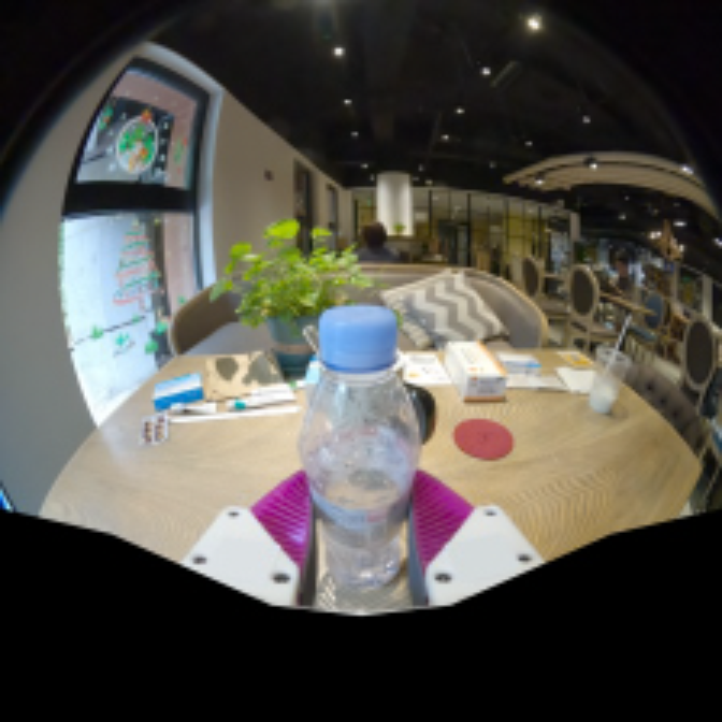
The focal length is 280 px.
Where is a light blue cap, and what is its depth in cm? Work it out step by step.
Position in the image: (359, 336)
Edges: (320, 338), (394, 338)
Size in pixels = 394 − 320 = 74 px
True size ≈ 2.4 cm
Distance from the camera = focal length × true size ÷ size in pixels = 280 × 2.4 ÷ 74 = 9.1 cm
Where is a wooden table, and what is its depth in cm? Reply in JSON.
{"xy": [195, 468], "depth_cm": 29.3}
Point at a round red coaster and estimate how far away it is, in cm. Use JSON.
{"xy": [481, 436], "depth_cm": 35.9}
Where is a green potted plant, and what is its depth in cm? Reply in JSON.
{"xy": [298, 285], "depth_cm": 47.6}
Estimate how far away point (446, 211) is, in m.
5.44
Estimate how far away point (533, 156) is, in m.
3.06
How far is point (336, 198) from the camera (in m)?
5.28
